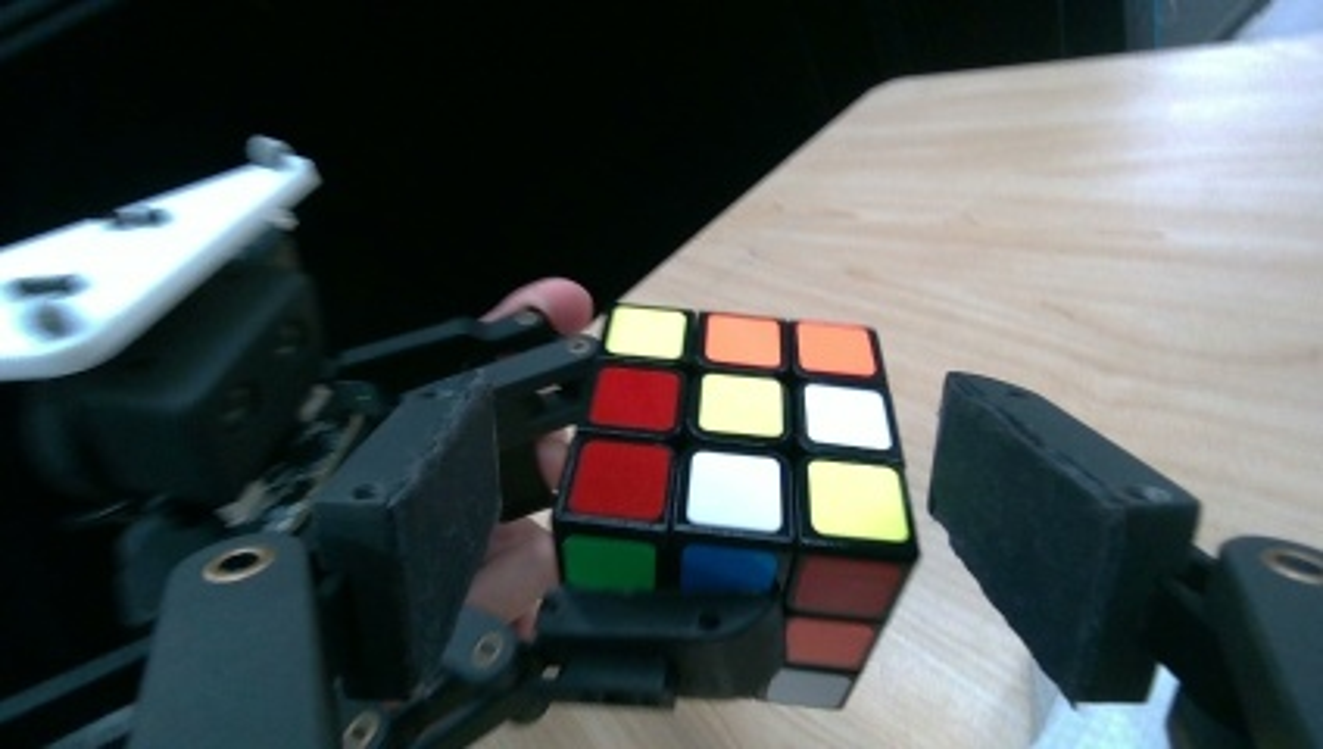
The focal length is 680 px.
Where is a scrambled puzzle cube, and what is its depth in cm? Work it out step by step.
Position in the image: (737, 494)
Edges: (571, 446), (915, 540)
Size in the image = √((915 - 571)² + (540 - 446)²) = 357 px
True size ≈ 5.4 cm
Distance = focal length × true size / size in the image = 680 × 5.4 / 357 = 10.3 cm
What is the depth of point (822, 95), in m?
1.394
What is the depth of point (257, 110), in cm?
84.5
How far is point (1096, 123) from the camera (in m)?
0.402
